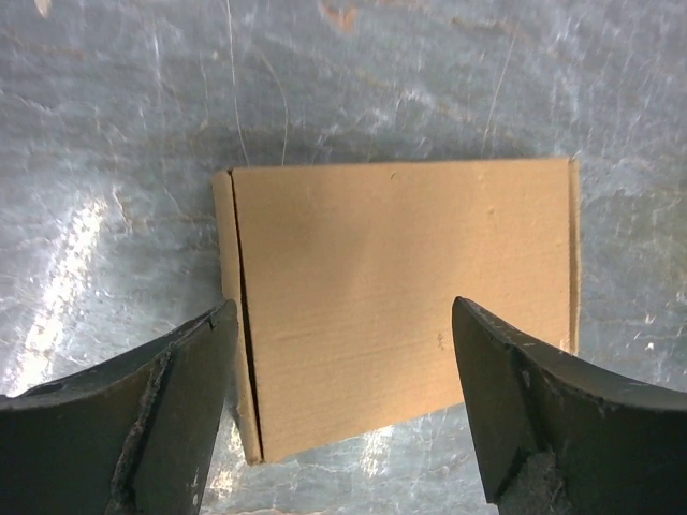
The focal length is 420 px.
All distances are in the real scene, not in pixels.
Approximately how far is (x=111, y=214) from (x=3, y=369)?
0.249ft

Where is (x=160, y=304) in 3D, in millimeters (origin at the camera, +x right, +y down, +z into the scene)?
(-87, 21, 191)

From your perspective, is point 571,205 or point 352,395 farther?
point 571,205

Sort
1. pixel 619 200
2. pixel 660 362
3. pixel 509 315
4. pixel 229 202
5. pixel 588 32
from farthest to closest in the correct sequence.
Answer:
1. pixel 660 362
2. pixel 619 200
3. pixel 588 32
4. pixel 509 315
5. pixel 229 202

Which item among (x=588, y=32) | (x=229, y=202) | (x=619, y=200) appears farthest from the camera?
(x=619, y=200)

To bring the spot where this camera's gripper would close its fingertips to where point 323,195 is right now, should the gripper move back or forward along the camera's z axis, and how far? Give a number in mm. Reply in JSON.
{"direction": "forward", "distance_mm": 32}

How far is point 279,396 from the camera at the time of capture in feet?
0.596

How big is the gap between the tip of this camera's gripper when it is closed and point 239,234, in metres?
0.054

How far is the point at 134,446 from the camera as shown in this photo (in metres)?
0.079

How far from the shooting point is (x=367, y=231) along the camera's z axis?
192 mm

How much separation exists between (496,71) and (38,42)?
0.229 m

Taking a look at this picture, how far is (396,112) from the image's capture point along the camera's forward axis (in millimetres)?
227

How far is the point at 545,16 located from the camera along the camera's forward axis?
0.261 metres

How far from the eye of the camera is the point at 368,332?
0.197m

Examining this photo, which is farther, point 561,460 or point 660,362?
point 660,362

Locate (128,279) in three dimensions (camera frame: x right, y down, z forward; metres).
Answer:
(-0.098, 0.009, 0.184)

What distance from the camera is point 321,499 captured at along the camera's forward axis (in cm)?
23.9

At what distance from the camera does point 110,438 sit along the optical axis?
0.232 feet

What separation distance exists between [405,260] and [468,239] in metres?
0.037

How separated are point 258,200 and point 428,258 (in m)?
0.086

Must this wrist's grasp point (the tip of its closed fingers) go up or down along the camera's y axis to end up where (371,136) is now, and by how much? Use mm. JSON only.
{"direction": "up", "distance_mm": 84}

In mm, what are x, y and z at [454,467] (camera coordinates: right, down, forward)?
(69, 138, 277)

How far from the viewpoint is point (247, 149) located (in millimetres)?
198

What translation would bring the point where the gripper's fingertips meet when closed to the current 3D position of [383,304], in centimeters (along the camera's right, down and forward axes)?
(1.8, 0.2, 5.0)

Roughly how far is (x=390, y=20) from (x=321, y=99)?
58 millimetres

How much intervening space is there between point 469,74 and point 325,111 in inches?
3.69
